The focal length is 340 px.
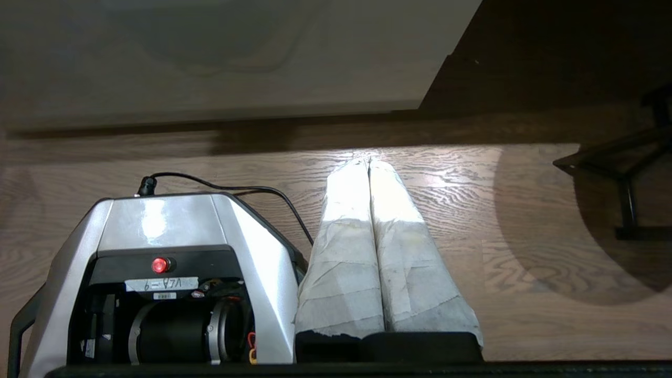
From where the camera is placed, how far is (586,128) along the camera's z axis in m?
0.852

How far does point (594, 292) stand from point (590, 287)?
1.4 centimetres

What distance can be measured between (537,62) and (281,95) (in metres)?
0.677

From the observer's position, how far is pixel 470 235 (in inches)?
32.50

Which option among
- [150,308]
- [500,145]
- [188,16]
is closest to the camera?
[188,16]

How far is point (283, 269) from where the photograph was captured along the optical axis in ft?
1.938

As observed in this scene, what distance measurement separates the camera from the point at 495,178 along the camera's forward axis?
0.839 m

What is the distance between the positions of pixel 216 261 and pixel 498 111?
0.757 m

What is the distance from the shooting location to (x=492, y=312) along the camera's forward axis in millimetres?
809

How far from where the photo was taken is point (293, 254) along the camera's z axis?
2.027 feet

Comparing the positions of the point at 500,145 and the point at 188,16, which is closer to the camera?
the point at 188,16

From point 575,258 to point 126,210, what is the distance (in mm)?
1001

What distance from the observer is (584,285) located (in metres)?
0.815

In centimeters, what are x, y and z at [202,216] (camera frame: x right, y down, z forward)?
(-23.9, 4.7, 58.7)

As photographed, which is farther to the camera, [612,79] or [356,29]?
[612,79]

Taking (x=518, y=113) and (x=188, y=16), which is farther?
(x=518, y=113)

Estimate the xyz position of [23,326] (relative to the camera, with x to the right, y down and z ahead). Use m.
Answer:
(-0.549, 0.239, 0.577)

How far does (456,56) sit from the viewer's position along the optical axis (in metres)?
0.876

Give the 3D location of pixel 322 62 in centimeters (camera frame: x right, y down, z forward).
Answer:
(-2.9, -22.5, 59.6)

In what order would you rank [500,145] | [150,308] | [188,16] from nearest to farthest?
1. [188,16]
2. [150,308]
3. [500,145]

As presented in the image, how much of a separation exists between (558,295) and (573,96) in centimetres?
50.7

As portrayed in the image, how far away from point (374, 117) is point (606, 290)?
0.714 metres

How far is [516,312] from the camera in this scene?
2.654 feet
